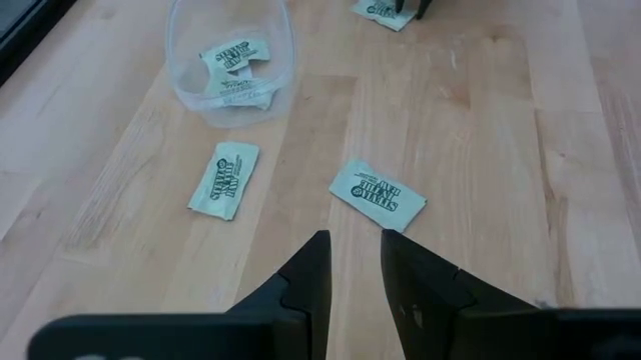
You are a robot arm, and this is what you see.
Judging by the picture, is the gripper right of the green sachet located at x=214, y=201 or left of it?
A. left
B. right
B
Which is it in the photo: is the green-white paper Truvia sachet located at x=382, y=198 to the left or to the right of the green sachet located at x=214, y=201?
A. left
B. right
B
